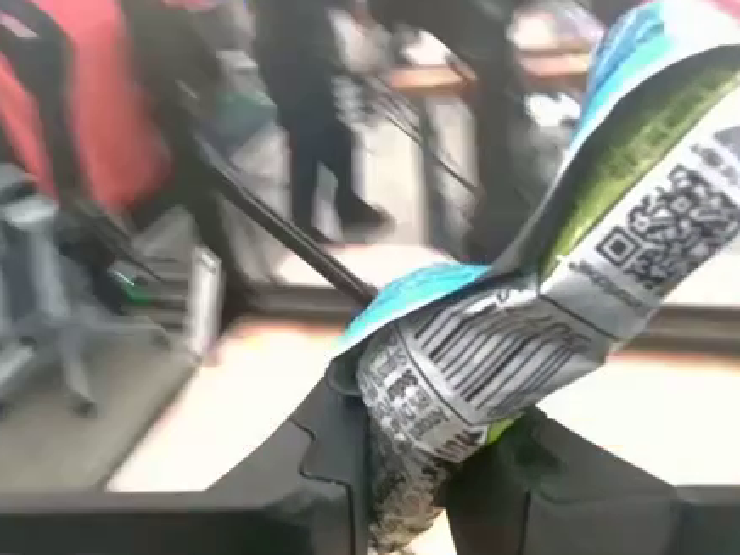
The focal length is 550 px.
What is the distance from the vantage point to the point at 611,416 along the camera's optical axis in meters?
0.535

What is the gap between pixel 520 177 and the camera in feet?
1.931

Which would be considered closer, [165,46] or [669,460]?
[669,460]

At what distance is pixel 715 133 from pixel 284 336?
706 mm

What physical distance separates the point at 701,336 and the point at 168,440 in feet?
1.926

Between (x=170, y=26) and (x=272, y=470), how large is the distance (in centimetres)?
62.4

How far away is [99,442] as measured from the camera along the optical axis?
0.625 m

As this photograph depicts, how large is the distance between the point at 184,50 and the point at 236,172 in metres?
0.147

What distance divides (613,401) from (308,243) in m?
0.380

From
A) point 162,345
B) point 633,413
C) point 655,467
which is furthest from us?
point 162,345

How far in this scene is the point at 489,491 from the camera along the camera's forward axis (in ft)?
0.240

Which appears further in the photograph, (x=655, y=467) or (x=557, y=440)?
(x=655, y=467)

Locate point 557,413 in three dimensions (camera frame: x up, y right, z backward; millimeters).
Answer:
(-135, 186, -550)

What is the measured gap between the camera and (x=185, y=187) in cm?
67.3

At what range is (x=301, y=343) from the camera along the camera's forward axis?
715 millimetres

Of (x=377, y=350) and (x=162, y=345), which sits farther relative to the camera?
(x=162, y=345)

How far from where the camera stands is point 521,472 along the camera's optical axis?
0.064 metres

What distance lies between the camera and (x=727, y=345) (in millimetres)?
573

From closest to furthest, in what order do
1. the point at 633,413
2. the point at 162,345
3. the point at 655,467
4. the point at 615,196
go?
the point at 615,196, the point at 655,467, the point at 633,413, the point at 162,345

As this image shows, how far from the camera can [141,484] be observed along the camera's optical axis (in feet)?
1.822

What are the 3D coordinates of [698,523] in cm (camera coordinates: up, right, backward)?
(-1.6, 2.1, -3.6)

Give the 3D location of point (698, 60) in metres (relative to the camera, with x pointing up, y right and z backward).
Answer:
(0.020, 0.030, -0.051)

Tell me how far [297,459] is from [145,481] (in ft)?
1.895
